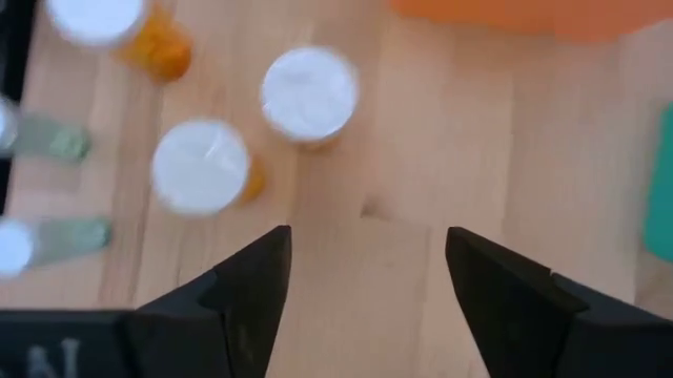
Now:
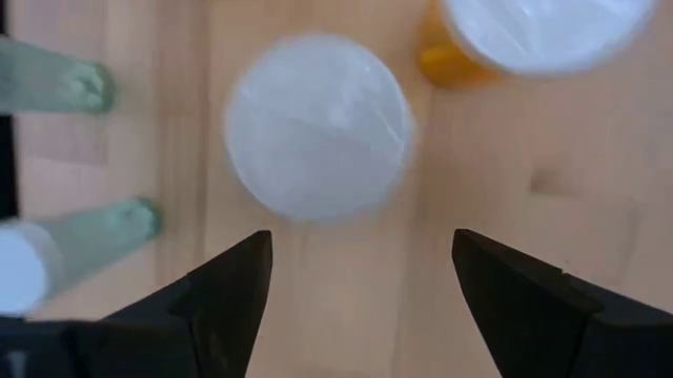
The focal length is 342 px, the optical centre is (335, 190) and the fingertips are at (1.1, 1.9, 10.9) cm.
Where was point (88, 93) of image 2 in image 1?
[72, 147]
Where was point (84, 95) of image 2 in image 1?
[69, 148]
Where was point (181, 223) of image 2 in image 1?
[126, 236]
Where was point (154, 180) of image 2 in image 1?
[109, 204]
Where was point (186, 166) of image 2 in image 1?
[134, 195]
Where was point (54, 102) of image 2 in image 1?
[47, 152]
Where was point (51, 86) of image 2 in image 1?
[46, 142]
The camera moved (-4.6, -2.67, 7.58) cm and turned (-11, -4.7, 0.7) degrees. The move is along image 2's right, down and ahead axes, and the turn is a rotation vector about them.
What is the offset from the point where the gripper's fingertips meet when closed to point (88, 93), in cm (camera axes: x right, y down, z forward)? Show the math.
In image 1: (72, 147)
Lens distortion: small, but the parallax is too slight for a reliable depth
Depth ≈ 13.9 cm
Right of the camera ≈ -10.2 cm
Down from the camera ≈ -4.0 cm
Offset = (right, down, depth) − fingertips = (-10.2, -4.0, 13.9) − (1.1, 1.9, 10.9) = (-11.3, -5.9, 3.0) cm
Between the fingers? no
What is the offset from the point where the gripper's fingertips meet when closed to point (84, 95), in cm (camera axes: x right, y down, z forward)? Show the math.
In image 1: (69, 148)
Lens distortion: small, but the parallax is too slight for a reliable depth
Depth ≈ 13.7 cm
Right of the camera ≈ -10.2 cm
Down from the camera ≈ -3.9 cm
Offset = (right, down, depth) − fingertips = (-10.2, -3.9, 13.7) − (1.1, 1.9, 10.9) = (-11.3, -5.8, 2.8) cm
Between the fingers? no
